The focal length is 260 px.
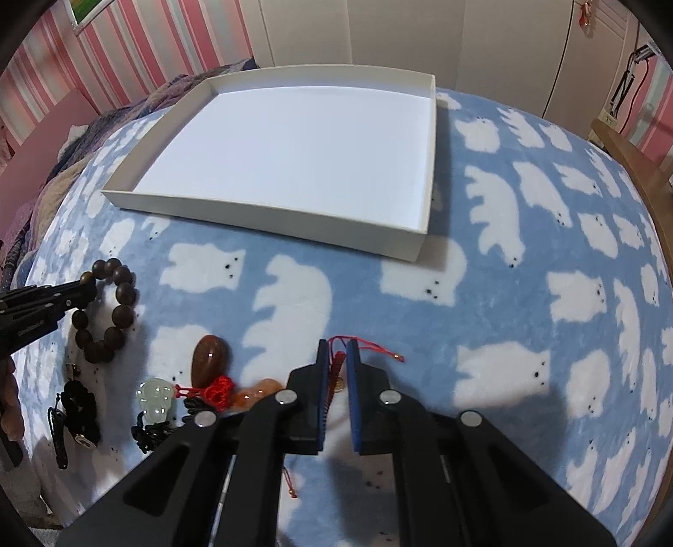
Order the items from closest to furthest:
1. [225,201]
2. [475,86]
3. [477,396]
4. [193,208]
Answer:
[477,396] → [225,201] → [193,208] → [475,86]

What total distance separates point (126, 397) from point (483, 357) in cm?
25.7

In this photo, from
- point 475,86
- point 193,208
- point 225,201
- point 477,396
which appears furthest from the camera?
point 475,86

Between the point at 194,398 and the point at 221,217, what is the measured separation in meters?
0.129

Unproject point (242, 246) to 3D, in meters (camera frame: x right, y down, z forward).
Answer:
(-0.070, -0.020, 0.185)

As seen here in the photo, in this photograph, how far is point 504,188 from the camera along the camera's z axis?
0.191 metres

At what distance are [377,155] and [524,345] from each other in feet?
0.623

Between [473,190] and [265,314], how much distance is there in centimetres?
18.9

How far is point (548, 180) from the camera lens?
191 mm

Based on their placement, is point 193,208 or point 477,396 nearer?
point 477,396

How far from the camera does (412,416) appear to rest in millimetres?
65

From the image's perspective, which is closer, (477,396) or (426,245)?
(477,396)

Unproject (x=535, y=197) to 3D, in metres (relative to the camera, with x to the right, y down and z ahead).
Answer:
(0.183, -0.071, 0.183)

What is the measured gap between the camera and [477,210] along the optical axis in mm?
183

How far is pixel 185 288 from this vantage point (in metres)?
0.175

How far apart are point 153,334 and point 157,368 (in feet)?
0.088

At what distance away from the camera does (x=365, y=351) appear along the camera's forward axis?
0.147m

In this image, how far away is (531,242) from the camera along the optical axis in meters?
0.166

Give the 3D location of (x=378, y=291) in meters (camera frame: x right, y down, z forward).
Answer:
(0.026, 0.011, 0.162)

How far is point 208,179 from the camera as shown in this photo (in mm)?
222

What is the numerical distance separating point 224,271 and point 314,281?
0.223ft

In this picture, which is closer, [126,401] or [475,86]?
[126,401]

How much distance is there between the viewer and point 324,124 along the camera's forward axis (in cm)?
24.0
